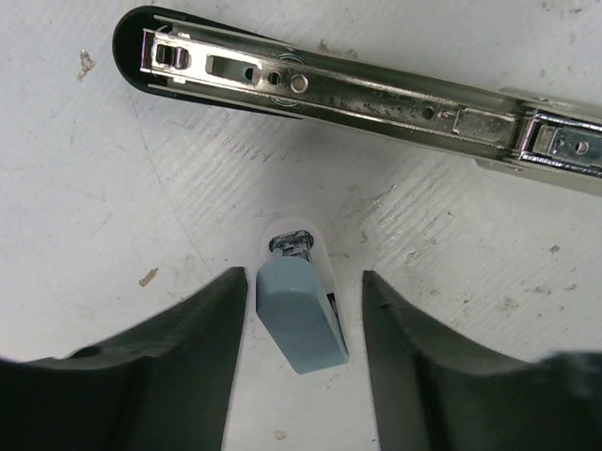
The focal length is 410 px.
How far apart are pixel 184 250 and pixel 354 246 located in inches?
3.00

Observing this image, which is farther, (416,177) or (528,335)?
(528,335)

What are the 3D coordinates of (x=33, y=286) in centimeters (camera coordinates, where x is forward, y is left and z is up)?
(19.5, 12.6, -2.9)

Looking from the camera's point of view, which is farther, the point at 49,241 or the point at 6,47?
the point at 49,241

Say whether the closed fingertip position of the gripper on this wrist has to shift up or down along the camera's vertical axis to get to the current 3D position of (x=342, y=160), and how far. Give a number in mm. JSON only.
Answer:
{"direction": "up", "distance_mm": 46}

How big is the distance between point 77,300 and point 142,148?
82 mm

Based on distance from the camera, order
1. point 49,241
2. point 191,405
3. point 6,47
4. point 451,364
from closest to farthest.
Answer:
1. point 451,364
2. point 191,405
3. point 6,47
4. point 49,241

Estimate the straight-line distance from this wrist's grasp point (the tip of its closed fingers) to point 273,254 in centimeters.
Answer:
2.7

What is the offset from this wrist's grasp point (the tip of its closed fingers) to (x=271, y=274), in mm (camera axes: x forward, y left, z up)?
(-13, 11, 2)

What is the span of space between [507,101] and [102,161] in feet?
0.52

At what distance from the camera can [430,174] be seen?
170 mm

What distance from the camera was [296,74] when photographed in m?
0.14

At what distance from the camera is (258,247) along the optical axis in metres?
0.18

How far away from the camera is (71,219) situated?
0.602 ft

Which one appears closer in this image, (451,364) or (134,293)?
(451,364)

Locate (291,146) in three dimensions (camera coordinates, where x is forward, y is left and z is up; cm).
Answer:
(16.9, 0.4, 3.3)

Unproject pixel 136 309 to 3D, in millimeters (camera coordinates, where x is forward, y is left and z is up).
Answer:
(197, 78, -40)

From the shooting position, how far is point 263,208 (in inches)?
7.00

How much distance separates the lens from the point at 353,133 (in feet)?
0.55

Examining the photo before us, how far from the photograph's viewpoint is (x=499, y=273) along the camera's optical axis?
0.18 m

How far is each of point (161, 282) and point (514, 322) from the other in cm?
16.9

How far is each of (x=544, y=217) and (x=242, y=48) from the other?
14.2cm

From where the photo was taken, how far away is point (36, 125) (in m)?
0.17

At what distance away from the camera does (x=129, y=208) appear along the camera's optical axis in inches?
7.11

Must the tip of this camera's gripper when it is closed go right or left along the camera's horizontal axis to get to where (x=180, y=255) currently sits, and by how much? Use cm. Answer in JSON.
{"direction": "left", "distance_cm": 5.6}

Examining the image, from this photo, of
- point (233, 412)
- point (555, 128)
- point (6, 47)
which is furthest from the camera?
point (233, 412)

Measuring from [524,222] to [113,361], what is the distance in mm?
170
